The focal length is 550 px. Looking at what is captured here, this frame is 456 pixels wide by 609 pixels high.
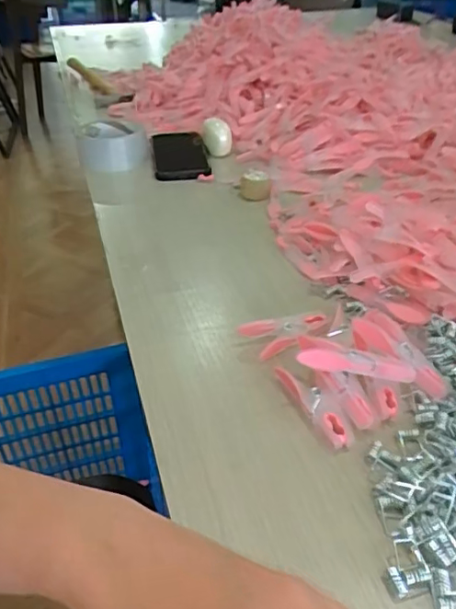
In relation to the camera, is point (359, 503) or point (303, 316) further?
point (303, 316)

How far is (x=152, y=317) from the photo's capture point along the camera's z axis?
1.529 ft

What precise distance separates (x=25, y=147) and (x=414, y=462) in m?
2.035

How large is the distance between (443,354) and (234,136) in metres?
0.497

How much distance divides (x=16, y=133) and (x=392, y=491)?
82.95 inches

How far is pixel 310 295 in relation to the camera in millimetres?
503

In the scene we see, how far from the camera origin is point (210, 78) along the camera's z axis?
0.910 metres

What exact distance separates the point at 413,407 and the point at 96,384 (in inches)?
26.67

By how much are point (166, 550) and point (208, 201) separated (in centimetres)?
50.4

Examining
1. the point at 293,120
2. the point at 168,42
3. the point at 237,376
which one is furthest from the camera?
the point at 168,42

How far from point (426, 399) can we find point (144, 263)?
0.283m

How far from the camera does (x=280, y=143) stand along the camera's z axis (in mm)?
793

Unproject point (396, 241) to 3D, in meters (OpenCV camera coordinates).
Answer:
(0.153, -0.057, 0.501)

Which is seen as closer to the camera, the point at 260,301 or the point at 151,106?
the point at 260,301

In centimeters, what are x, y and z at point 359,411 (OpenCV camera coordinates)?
(8.8, 7.2, 36.9)

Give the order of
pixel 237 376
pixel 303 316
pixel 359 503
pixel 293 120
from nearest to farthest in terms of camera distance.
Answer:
pixel 359 503, pixel 237 376, pixel 303 316, pixel 293 120

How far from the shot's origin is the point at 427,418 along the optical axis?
365 mm

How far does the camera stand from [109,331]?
4.860 ft

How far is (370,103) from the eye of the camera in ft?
2.849

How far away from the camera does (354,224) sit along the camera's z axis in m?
0.543

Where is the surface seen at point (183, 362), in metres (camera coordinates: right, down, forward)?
(-0.035, 0.045, 0.422)

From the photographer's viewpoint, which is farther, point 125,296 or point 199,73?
point 199,73

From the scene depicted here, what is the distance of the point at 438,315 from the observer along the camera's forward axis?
0.439m
